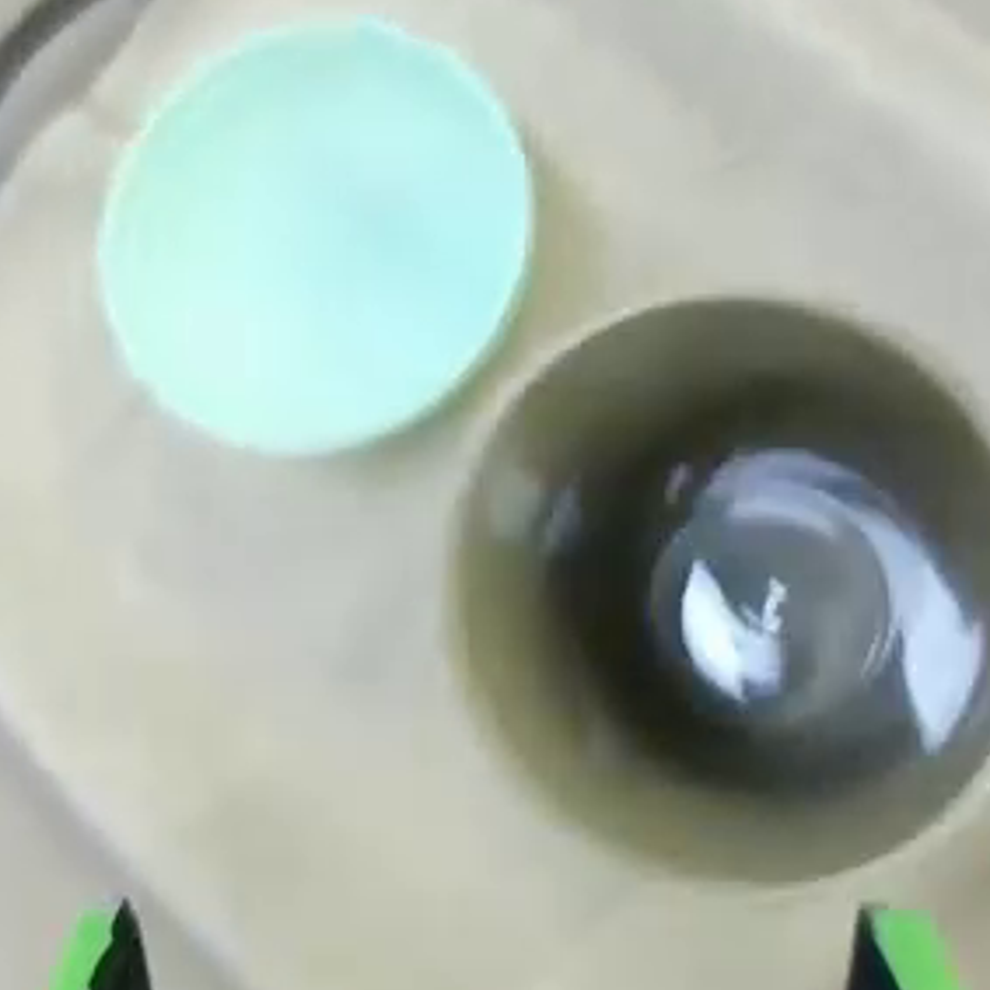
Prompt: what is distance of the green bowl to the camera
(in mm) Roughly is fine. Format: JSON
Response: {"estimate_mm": 306}

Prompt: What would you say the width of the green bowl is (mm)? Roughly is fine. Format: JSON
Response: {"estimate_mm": 112}

